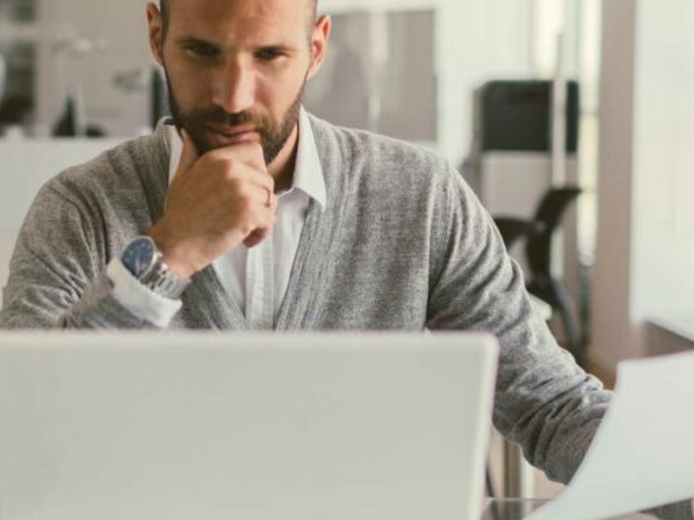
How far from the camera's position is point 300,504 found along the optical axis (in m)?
0.78

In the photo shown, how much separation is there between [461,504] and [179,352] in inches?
7.5

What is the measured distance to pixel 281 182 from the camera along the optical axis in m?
1.53

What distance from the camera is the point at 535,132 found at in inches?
293

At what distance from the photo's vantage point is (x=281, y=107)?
1401 mm

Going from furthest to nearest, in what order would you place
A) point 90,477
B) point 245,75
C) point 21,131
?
point 21,131 → point 245,75 → point 90,477

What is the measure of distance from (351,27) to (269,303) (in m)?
4.97

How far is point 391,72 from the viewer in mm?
6362

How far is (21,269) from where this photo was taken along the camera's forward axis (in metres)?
1.36

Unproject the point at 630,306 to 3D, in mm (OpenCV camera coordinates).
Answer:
(1194, 191, 5886)

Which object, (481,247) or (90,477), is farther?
(481,247)

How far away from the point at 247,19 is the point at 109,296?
14.2 inches

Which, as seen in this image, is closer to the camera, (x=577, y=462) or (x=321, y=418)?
(x=321, y=418)

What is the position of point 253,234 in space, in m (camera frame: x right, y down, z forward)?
(-0.09, -0.02, 1.26)

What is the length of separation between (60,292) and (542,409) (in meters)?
0.50

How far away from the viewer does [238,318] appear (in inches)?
56.9

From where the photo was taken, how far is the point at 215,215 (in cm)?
121

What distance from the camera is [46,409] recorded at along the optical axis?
729 millimetres

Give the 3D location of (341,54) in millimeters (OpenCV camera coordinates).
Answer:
(-25, -951, 6208)

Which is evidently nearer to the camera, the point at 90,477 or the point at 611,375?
the point at 90,477

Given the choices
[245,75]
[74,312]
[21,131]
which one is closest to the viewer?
[74,312]

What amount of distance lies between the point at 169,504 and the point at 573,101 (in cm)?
664

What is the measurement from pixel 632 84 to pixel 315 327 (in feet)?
14.9
